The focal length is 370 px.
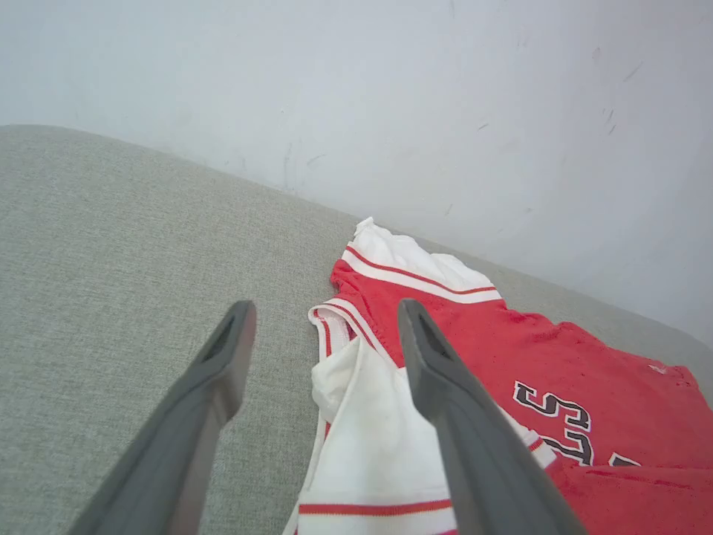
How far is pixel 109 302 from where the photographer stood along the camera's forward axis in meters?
0.202

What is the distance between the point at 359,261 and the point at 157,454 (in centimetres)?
24.8

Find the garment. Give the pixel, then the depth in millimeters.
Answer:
(535, 350), 320 millimeters

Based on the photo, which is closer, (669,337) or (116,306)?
(116,306)

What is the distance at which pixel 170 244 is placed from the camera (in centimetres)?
25.7

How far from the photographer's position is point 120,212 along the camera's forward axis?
266 millimetres

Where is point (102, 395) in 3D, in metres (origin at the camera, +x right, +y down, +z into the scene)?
(-0.119, 0.060, 0.165)

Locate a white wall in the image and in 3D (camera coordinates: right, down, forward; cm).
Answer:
(388, 90), at (4.0, -22.8, 46.8)

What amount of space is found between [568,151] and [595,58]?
0.412 feet

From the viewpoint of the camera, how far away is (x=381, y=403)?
18.0 centimetres

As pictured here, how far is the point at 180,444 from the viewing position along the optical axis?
0.062 m

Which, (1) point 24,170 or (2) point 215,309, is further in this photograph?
(1) point 24,170

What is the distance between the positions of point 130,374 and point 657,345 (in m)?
0.546

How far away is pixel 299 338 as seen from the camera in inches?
9.11

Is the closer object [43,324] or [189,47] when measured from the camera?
[43,324]

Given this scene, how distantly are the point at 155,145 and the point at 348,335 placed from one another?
0.433 meters

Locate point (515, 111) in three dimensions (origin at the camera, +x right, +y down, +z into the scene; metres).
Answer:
(0.214, -0.211, 0.497)

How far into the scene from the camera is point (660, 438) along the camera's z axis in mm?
297

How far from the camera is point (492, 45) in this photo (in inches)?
17.38
